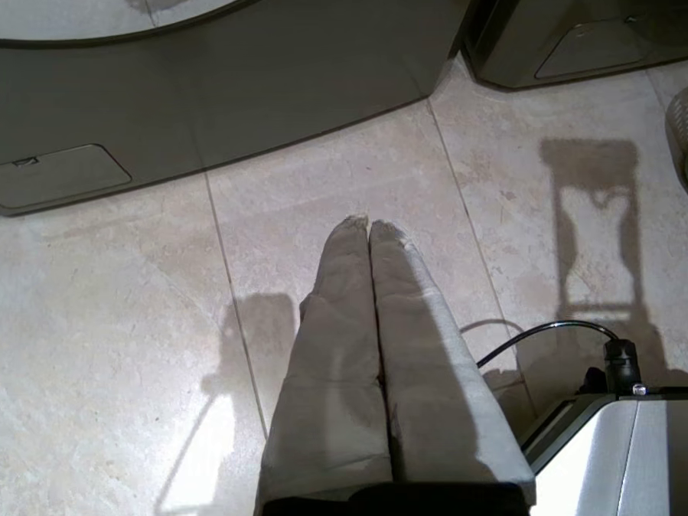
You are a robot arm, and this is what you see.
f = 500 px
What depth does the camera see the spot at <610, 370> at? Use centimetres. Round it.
Approximately 45 cm.

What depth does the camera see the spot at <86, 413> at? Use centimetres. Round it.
Approximately 62 cm.

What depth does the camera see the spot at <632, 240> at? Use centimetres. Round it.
Approximately 70 cm.

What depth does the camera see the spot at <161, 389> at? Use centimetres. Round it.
Approximately 63 cm.

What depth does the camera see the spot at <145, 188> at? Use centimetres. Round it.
Approximately 68 cm.

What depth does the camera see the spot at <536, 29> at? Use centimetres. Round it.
Approximately 61 cm.

